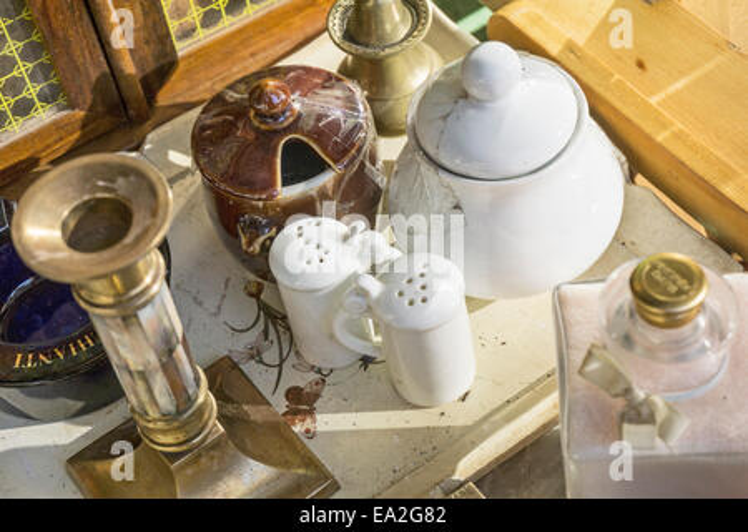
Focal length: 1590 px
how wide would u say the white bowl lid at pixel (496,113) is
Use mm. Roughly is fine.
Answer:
73 mm
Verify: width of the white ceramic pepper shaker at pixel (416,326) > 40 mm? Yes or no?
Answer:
yes
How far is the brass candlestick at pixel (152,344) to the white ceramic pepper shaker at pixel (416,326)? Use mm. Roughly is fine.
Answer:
120 mm
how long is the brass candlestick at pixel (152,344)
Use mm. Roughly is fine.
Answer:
157 mm
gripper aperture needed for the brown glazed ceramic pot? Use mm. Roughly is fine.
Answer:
94 mm
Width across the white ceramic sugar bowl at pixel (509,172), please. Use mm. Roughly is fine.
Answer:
111 mm
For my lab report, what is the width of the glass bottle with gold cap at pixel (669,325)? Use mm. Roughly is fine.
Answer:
61 mm
